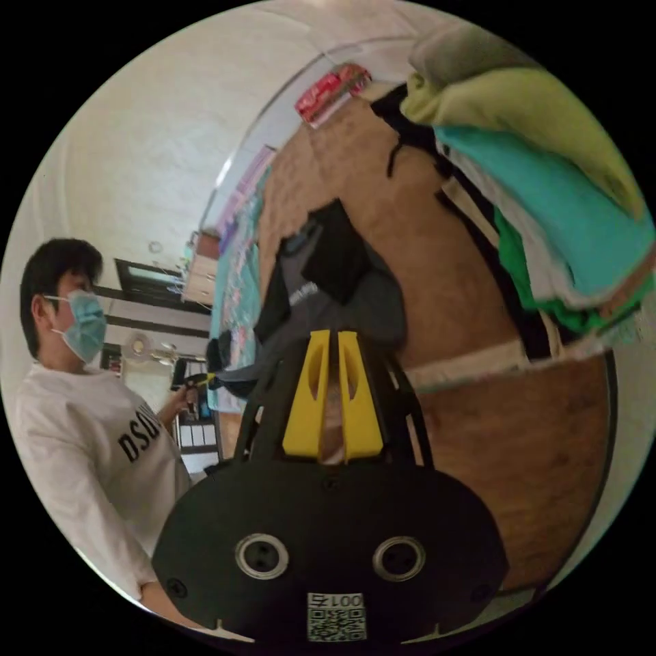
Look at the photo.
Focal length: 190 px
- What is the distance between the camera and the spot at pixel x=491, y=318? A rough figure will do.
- 233 mm.
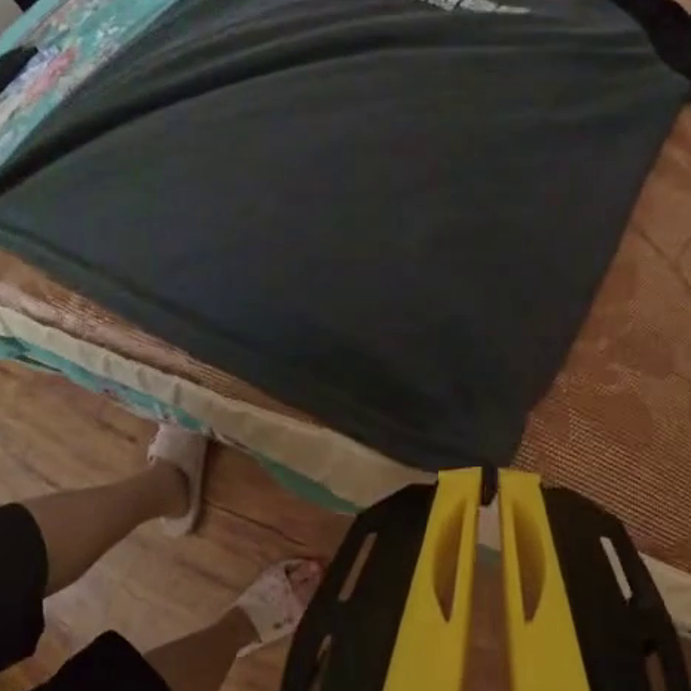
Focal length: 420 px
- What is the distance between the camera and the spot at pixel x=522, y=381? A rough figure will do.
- 226 mm.
